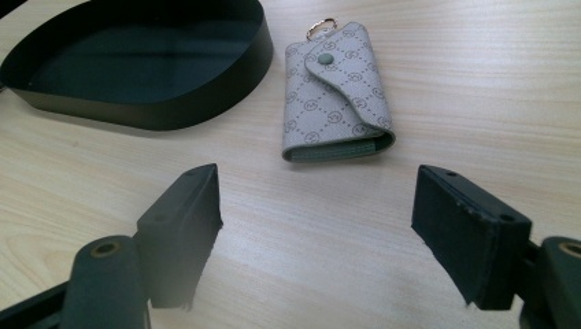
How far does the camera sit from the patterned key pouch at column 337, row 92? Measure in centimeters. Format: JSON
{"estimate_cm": 18.2}

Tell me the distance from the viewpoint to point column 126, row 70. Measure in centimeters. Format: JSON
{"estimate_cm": 29.5}

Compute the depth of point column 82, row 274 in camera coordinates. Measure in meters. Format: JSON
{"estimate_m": 0.055}

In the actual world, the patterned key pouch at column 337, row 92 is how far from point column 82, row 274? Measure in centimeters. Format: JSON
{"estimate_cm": 15.8}

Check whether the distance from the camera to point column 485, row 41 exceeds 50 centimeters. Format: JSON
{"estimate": false}

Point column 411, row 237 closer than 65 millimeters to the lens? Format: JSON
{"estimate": false}

